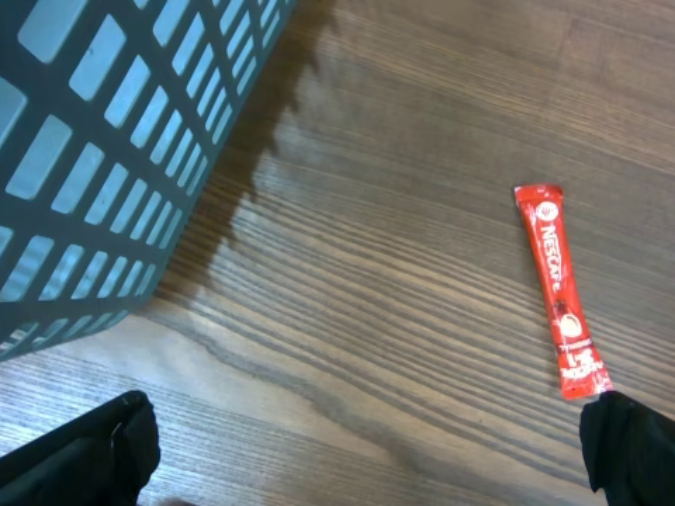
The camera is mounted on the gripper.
Looking down the gripper's axis, the fingertips are behind the red coffee stick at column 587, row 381 by 17.4 centimetres.
Looking down the gripper's axis, the fingertips are behind the grey basket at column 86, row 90 by 8.6 centimetres.
Measured against the claw, the grey basket lies left.
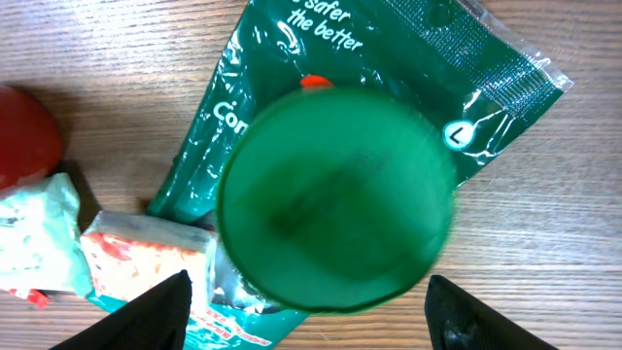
Looking down the gripper's axis, the fingertips are behind the green pouch by 7.7 centimetres.
Measured against the claw, the green pouch lies right.
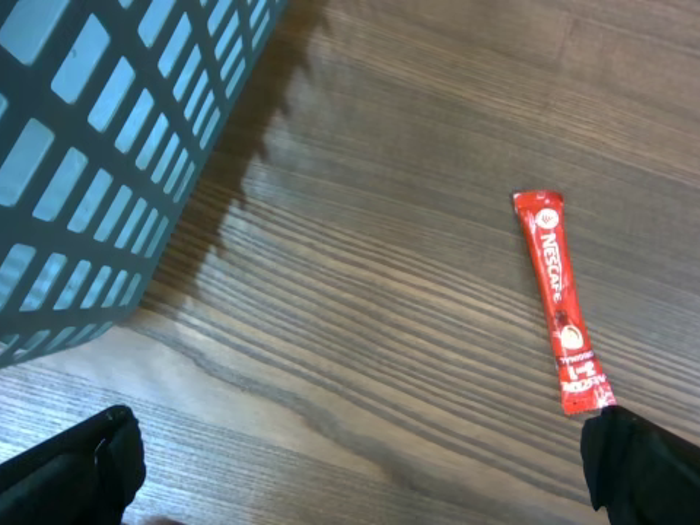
Looking down the gripper's axis, the fingertips are behind the red coffee stick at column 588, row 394 by 17.4 centimetres.
Measured against the claw, the grey basket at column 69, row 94 lies left.
